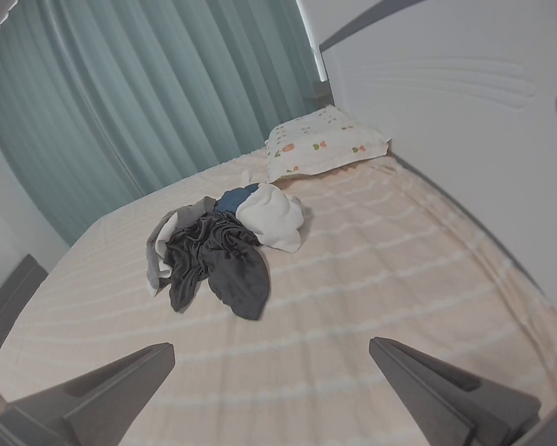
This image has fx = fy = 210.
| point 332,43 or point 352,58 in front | point 352,58 |
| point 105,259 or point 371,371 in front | point 371,371 |
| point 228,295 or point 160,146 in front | point 228,295 |
